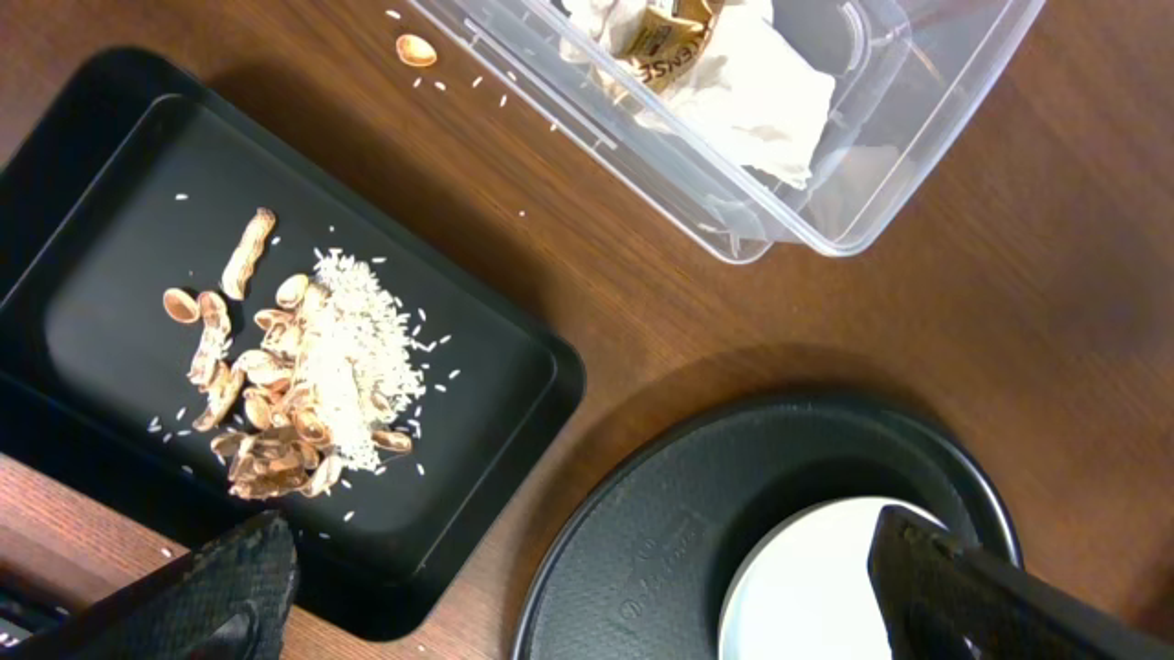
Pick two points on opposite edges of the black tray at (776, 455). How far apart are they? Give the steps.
Physical size ≈ 29.7 cm
Opposite edges: (532, 589), (967, 457)
Size in pixels = √((967 − 532)² + (589 − 457)²) = 455 px
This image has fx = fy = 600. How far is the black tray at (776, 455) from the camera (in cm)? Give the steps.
Depth = focal length × physical size ÷ size in pixels = 600 × 29.7 ÷ 455 = 39.2 cm
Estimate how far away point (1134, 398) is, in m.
0.444
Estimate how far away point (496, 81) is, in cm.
32.7
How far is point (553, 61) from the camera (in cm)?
31.4
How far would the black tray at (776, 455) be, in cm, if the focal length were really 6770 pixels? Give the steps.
Depth = focal length × physical size ÷ size in pixels = 6770 × 29.7 ÷ 455 = 441.9 cm
